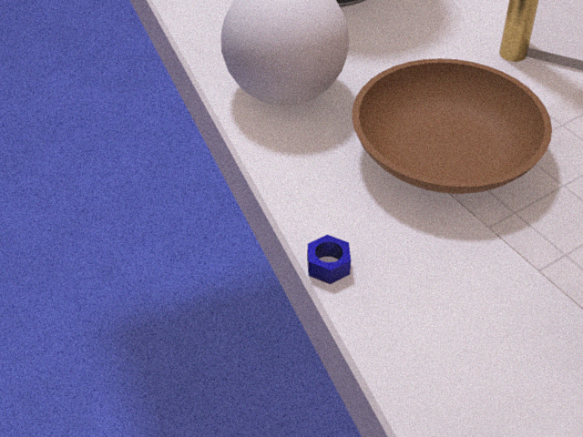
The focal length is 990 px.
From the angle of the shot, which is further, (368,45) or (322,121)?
(368,45)

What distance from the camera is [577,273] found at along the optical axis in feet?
1.244

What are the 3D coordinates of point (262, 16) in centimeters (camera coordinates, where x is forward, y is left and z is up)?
(41.1, 1.2, 8.4)

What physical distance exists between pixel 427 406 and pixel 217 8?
0.254 metres

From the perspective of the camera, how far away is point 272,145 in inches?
16.98

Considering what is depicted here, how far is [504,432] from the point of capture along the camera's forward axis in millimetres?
330

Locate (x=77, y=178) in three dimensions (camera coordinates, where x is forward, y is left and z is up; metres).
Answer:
(1.350, 0.292, 0.054)

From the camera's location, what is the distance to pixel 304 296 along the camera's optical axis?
0.381m

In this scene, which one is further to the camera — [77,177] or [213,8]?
[77,177]

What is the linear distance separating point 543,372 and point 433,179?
8.7 cm

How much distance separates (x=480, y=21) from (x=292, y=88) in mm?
130

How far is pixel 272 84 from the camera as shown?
41.9 centimetres

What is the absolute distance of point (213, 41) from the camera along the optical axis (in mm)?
485

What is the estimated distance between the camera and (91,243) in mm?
1266

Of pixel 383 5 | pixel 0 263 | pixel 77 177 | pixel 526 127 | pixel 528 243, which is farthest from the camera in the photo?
pixel 77 177

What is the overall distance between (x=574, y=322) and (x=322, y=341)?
93 mm

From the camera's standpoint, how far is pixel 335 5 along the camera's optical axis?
1.396ft

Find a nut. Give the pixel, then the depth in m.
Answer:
(328, 249), 0.383 m
